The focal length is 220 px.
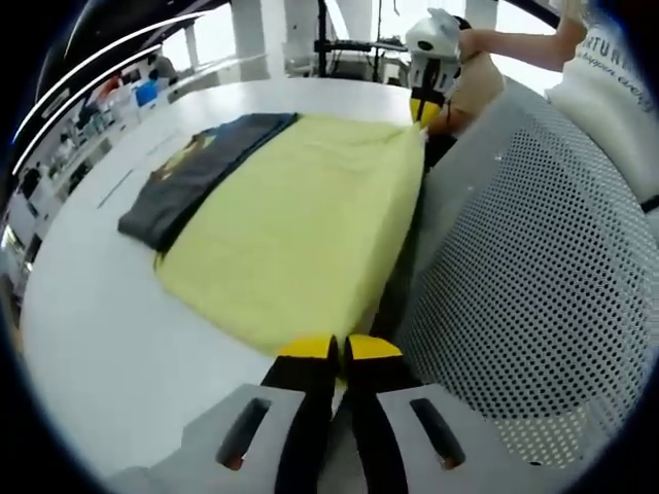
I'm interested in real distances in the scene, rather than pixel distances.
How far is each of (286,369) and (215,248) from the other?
148mm

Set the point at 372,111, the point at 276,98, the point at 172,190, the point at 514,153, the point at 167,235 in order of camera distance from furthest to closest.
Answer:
the point at 276,98
the point at 372,111
the point at 172,190
the point at 167,235
the point at 514,153

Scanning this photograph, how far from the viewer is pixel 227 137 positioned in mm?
318

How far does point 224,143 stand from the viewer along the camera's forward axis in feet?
0.998

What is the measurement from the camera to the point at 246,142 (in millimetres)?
300

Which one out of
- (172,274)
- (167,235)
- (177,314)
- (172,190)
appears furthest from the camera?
(172,190)

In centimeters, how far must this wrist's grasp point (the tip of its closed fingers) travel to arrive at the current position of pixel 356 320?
1.4

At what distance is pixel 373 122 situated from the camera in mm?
332

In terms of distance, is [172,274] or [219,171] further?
[219,171]

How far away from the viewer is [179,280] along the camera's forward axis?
161 millimetres

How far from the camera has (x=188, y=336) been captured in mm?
135

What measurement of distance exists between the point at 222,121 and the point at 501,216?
52.0cm

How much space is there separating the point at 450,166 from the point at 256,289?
0.684 ft

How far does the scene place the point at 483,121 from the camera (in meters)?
0.151

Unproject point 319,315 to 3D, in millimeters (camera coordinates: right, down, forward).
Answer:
(-12, 46, 133)

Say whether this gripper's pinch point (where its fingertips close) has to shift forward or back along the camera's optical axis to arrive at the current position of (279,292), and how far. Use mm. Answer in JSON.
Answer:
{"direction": "forward", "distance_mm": 25}

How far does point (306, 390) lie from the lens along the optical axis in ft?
0.202

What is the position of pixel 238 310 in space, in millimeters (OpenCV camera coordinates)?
(-73, 50, 143)

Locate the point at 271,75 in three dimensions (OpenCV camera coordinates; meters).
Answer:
(-1.211, -3.010, 2.966)

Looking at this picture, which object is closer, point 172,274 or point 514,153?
point 514,153

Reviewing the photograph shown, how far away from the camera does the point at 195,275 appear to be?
16.4 centimetres

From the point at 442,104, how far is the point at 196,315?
394mm

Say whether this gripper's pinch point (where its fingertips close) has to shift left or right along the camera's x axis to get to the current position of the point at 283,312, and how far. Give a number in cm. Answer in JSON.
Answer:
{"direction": "left", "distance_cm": 3.4}

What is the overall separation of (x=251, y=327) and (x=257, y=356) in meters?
0.022

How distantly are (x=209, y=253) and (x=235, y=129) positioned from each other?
282 mm

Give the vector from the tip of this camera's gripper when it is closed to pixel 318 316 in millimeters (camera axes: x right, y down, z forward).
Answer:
(-10, -4, 9)

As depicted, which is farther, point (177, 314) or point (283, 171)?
point (283, 171)
